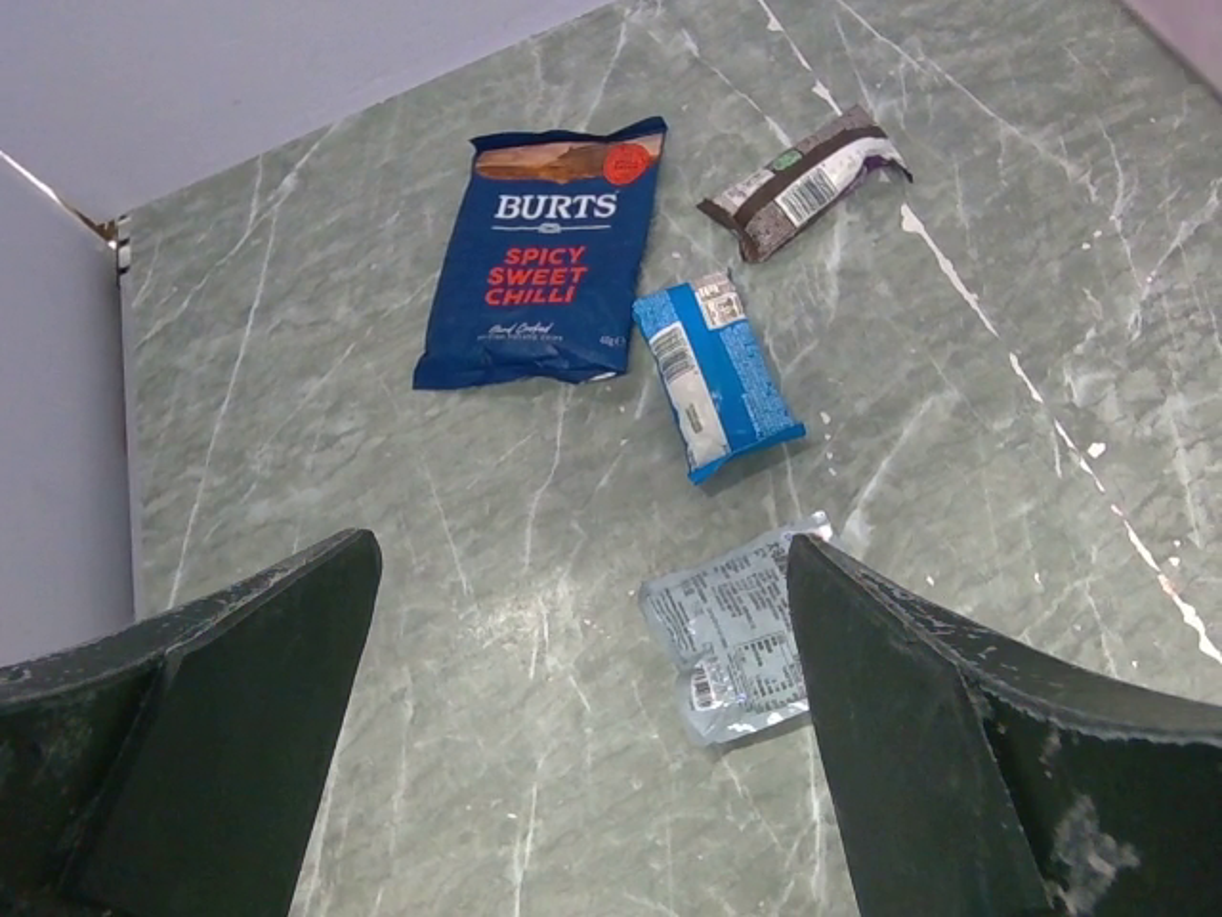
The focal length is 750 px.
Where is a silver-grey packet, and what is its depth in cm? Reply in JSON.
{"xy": [739, 627], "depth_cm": 34.2}
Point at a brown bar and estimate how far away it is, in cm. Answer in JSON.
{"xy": [802, 182], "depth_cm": 43.0}
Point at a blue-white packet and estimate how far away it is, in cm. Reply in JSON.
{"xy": [718, 379], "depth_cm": 39.4}
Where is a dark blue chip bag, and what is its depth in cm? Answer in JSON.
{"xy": [545, 260], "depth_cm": 45.7}
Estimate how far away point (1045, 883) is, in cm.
6.8
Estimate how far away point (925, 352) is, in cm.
39.9
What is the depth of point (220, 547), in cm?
44.1
